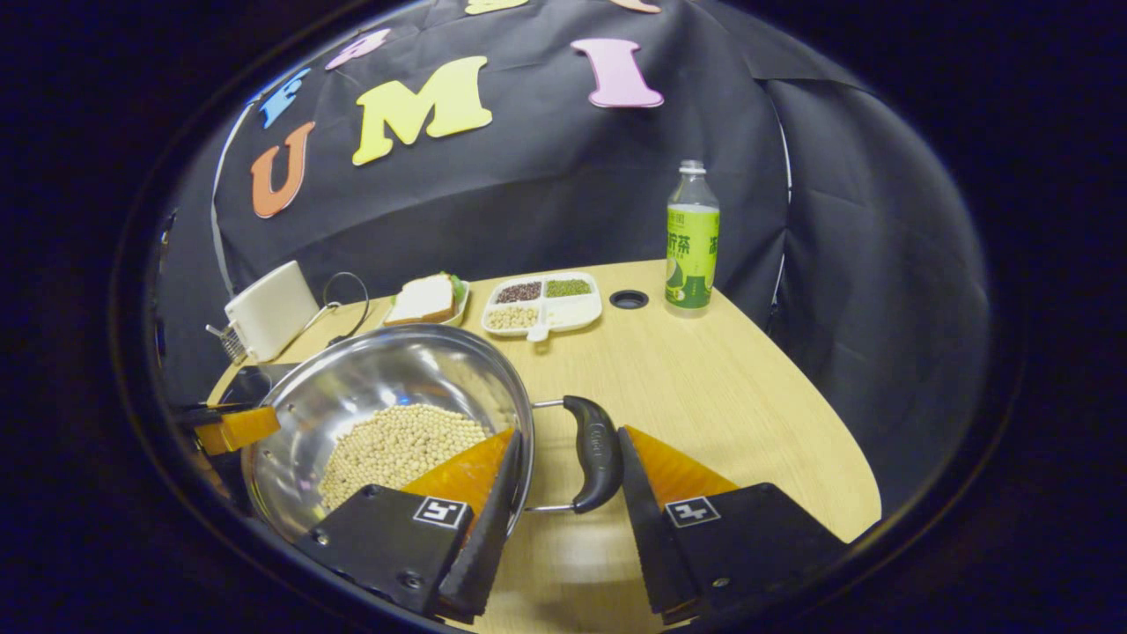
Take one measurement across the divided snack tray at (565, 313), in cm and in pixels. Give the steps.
Real size ≈ 16.7 cm
Opposite edges: (483, 314), (601, 300)
Apparent size = √((601 − 483)² + (314 − 300)²) = 119 px
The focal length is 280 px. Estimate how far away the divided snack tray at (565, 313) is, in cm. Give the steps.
Depth = focal length × real size ÷ apparent size = 280 × 16.7 ÷ 119 = 39.3 cm
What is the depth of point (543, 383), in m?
0.275
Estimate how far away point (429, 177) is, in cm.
50.0
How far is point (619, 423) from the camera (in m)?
0.219
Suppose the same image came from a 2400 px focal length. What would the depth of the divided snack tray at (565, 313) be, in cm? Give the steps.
Depth = focal length × real size ÷ apparent size = 2400 × 16.7 ÷ 119 = 336.8 cm
